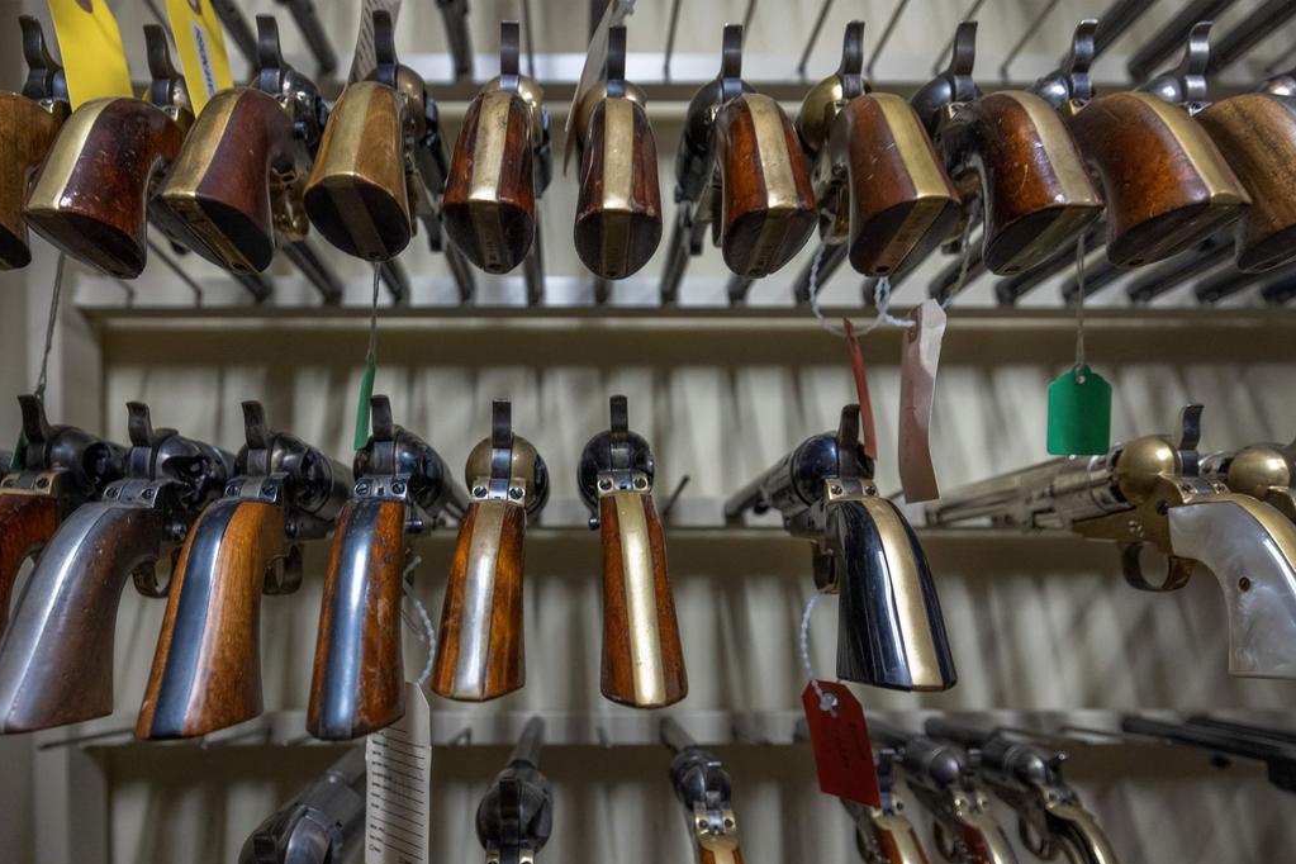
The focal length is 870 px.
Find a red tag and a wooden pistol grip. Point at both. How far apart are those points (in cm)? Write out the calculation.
Red tag: pixel (862, 390), depth ≈ 41.5 cm
Wooden pistol grip: pixel (361, 625), depth ≈ 34.2 cm
Offset across the image ≈ 24.1 cm
Depth offset = 41.5 − 34.2 = 7.3 cm
Total distance = √(offset across the image² + depth offset²) = √(24.1² + 7.3²) = 25.2 cm
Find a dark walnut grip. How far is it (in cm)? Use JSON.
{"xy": [213, 623], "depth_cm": 33.6}
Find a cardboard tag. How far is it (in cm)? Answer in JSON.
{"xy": [402, 796], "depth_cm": 40.3}
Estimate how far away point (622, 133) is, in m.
0.353
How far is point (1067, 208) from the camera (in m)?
0.333
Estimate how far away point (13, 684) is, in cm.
31.8
